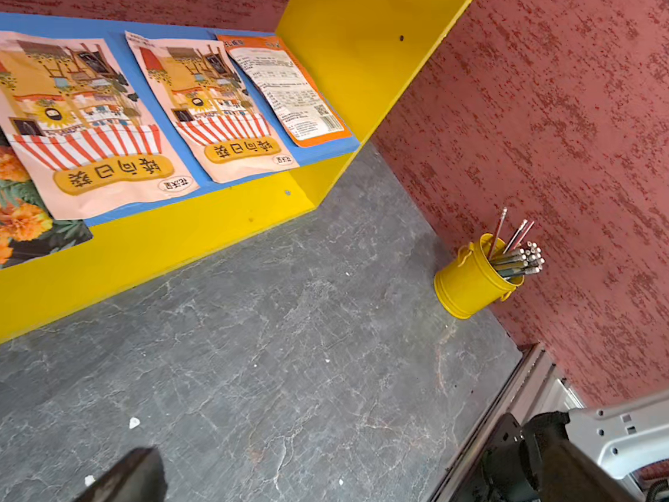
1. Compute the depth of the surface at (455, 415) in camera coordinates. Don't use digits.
five hundred sixty-six millimetres
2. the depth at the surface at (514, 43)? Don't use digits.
six hundred sixty-six millimetres
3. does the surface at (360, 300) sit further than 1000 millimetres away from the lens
no
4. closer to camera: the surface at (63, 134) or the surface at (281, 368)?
the surface at (63, 134)
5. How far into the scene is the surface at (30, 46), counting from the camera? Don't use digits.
three hundred twenty-eight millimetres
